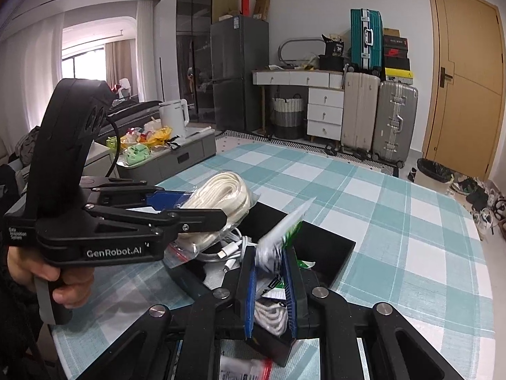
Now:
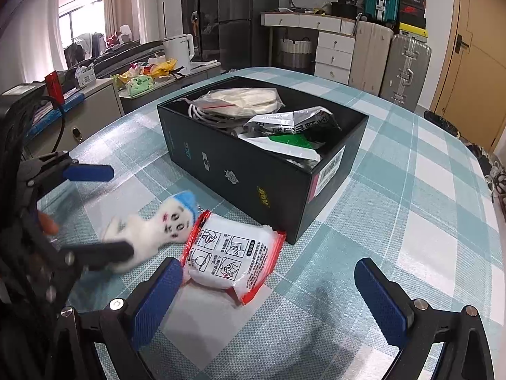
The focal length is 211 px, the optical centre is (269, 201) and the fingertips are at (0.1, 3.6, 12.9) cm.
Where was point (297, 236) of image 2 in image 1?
[287, 360]
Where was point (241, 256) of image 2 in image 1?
out of view
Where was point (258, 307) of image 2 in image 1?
out of view
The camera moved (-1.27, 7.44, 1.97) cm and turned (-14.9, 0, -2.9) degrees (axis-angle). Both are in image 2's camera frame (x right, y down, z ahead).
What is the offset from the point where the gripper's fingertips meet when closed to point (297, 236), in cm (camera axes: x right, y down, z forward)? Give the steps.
Same point in image 1: (287, 360)
Lens distortion: too large to triangulate
Estimated depth ≈ 15.5 cm
Right of the camera = (x - centre x) * depth / focal length = (297 - 269) * 15.5 / 211 = 2.1 cm
Down from the camera = (y - centre y) * depth / focal length = (236 - 201) * 15.5 / 211 = 2.6 cm
From the fingertips = (right, down, depth) - fingertips = (2.1, 2.6, 15.5) - (0.1, 3.6, 12.9) = (2.0, -1.0, 2.6) cm
Between the fingers? no
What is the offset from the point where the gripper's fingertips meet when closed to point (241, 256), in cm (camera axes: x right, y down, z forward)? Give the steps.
Same point in image 1: out of view, so can't triangulate
Estimated depth ≈ 12.8 cm
Right of the camera = (x - centre x) * depth / focal length = (241 - 269) * 12.8 / 211 = -1.7 cm
Down from the camera = (y - centre y) * depth / focal length = (256 - 201) * 12.8 / 211 = 3.3 cm
From the fingertips = (right, down, depth) - fingertips = (-1.7, 3.3, 12.8) - (0.1, 3.6, 12.9) = (-1.8, -0.3, -0.1) cm
Between the fingers? yes
